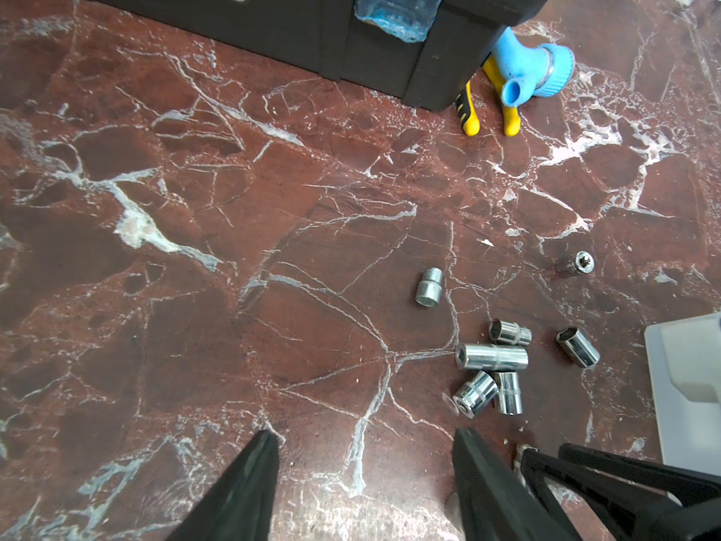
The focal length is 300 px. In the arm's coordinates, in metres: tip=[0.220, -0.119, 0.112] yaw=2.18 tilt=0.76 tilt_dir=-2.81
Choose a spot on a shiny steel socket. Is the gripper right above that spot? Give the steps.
Shiny steel socket: pixel (574, 342)
Spot straight below the gripper: (322, 397)
Offset right in the picture: about 0.184 m
Offset up in the picture: about 0.033 m
Picture right, in the arm's axes = (cos(yaw), sin(yaw)) = (cos(2.18), sin(2.18)) = (-0.572, 0.820)
Picture up, in the arm's axes = (-sin(yaw), cos(yaw)) = (-0.820, -0.572)
Move = offset right * picture right + offset up * picture up = 0.184 * (-0.572, 0.820) + 0.033 * (-0.820, -0.572) = (-0.132, 0.132) m
Target = tip + move = (0.220, -0.119) + (-0.132, 0.132) = (0.088, 0.013) m
Distance to move = sqrt((-0.132)^2 + 0.132^2) = 0.187 m
Lined up (within 0.02 m)? 0.187 >= 0.02, so no
